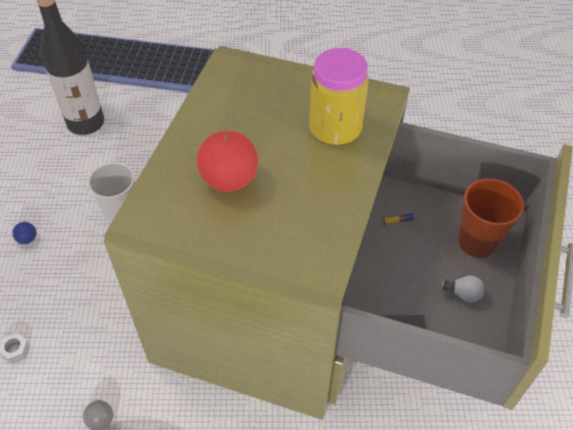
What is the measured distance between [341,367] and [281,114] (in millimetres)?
341

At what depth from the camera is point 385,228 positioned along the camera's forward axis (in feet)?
3.259

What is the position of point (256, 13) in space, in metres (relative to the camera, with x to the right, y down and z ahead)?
(-0.069, -0.462, 1.569)

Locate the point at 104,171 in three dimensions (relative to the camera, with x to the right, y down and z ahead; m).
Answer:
(-0.308, -0.074, 1.155)

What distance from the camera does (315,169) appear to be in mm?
855

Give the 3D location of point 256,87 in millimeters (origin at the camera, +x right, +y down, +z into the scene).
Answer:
(-42, -175, 942)

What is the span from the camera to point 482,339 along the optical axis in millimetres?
889

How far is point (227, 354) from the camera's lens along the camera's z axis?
929mm

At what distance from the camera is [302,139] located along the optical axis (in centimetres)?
88.5

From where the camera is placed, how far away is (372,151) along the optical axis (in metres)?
0.873

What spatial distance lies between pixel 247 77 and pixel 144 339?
0.403 m

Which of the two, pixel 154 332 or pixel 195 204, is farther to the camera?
pixel 154 332

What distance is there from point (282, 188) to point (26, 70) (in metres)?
0.861

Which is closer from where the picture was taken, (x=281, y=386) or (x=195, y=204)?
(x=195, y=204)

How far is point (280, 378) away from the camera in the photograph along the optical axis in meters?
0.933

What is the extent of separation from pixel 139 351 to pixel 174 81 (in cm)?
59.6

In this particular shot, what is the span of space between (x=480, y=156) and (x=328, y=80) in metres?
0.283

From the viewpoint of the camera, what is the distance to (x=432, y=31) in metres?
1.530

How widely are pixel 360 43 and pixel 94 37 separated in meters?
0.582

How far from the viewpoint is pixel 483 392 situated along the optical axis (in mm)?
828
